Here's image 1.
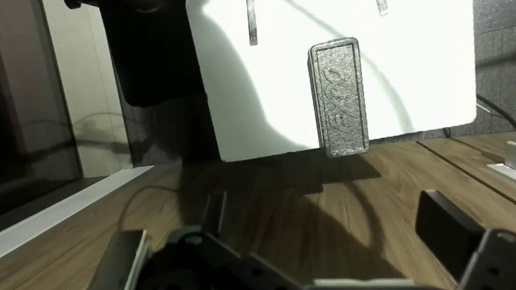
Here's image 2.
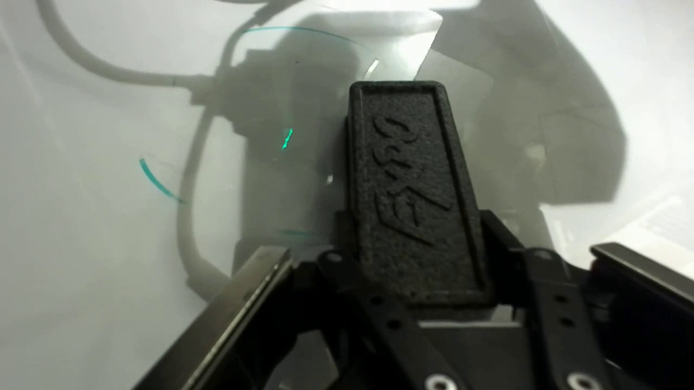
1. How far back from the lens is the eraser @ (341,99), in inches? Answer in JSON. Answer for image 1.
{"value_in": 16.0}
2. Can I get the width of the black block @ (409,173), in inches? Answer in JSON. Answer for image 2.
{"value_in": 1.9}
